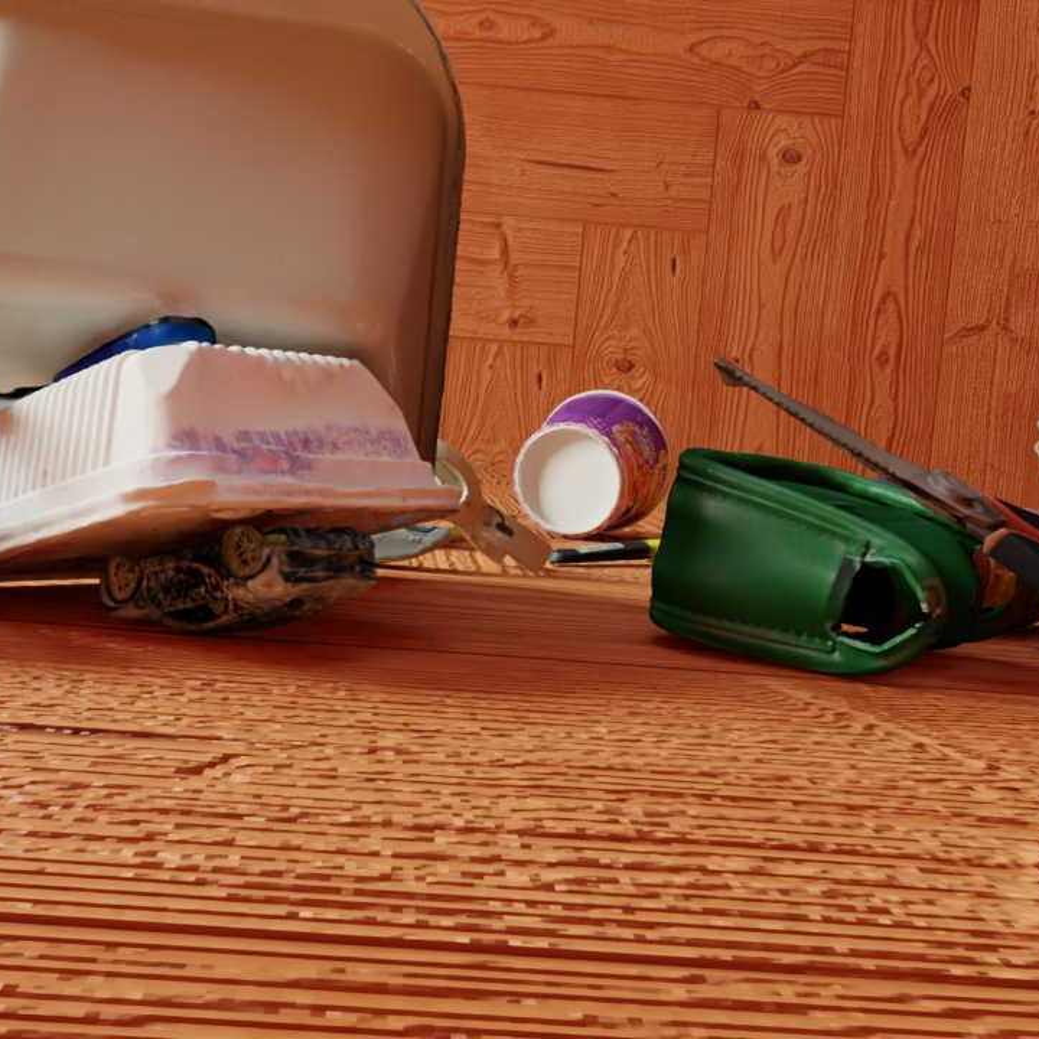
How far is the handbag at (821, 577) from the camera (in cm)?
50.4
